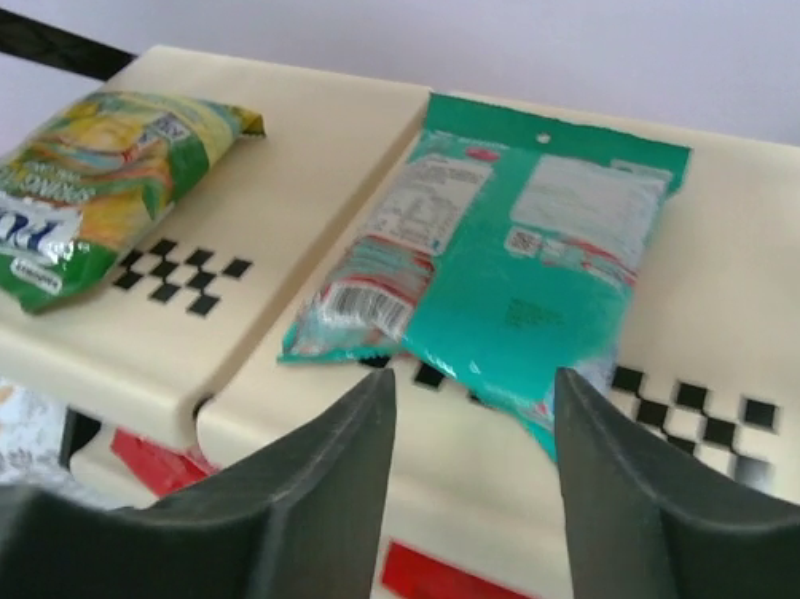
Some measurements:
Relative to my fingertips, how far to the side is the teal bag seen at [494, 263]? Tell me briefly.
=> Roughly 0.7 cm right.
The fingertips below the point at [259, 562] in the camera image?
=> No.
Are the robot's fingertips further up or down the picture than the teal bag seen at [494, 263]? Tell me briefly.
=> The robot's fingertips are further down in the picture.
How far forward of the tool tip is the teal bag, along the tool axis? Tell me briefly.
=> Estimated 9.0 cm.
